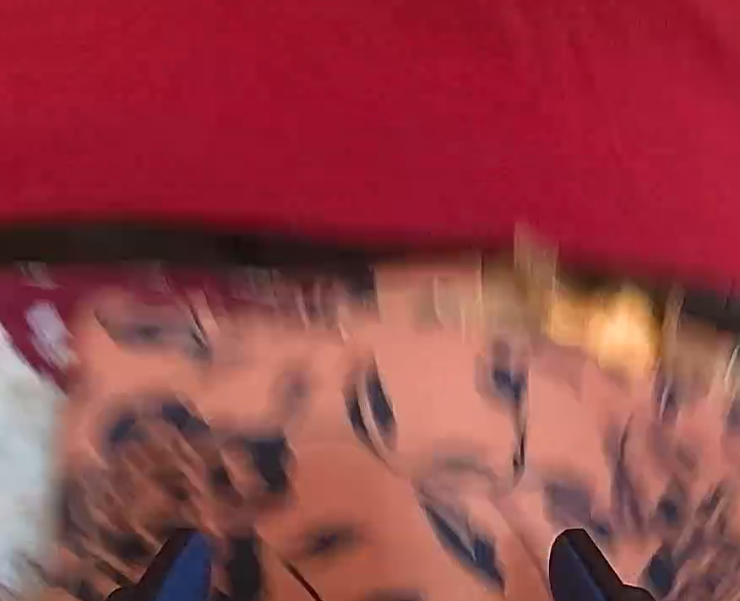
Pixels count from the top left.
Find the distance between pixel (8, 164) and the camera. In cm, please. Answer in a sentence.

I'd estimate 29.6 cm.

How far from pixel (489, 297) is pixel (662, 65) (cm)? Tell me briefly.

Looks like 27.4 cm.

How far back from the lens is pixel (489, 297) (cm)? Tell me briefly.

About 26.4 cm from the camera.

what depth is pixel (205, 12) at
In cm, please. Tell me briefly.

31.2 cm, roughly.

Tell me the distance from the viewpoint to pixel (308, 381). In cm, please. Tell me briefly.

Close to 17.6 cm.

